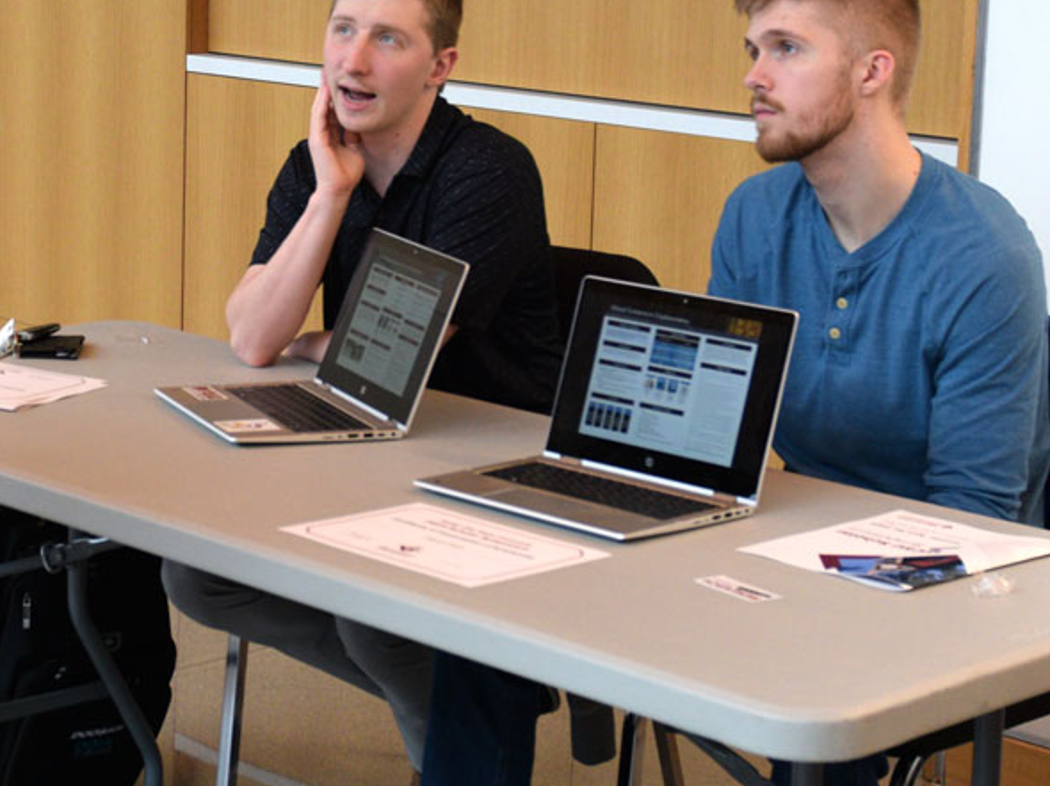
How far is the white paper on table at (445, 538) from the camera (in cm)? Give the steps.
Edge pixels: (285, 530), (607, 554)
Actual span ≈ 30.8 cm
Span in the image = √((607 - 285)² + (554 - 530)²) = 323 px
Focal length ≈ 2150 px
Distance = focal length × actual span / span in the image = 2150 × 30.8 / 323 = 205.0 cm
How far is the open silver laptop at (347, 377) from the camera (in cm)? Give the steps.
Edge pixels: (222, 440), (467, 264)
Actual span ≈ 36.1 cm
Span in the image = √((467 - 222)² + (440 - 264)²) = 302 px
Distance = focal length × actual span / span in the image = 2150 × 36.1 / 302 = 257.0 cm
